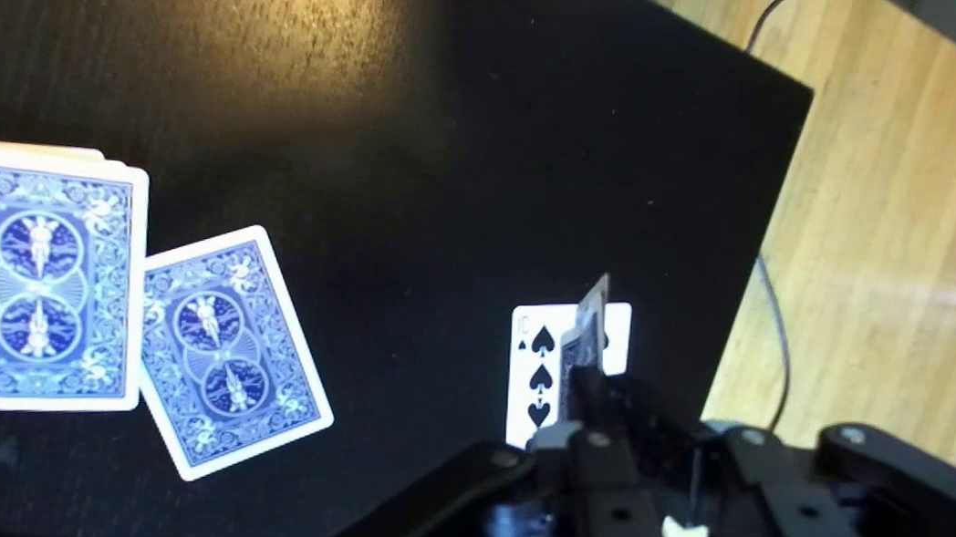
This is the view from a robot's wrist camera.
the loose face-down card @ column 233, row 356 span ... 0.089 metres
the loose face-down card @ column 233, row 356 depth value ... 0.268 metres
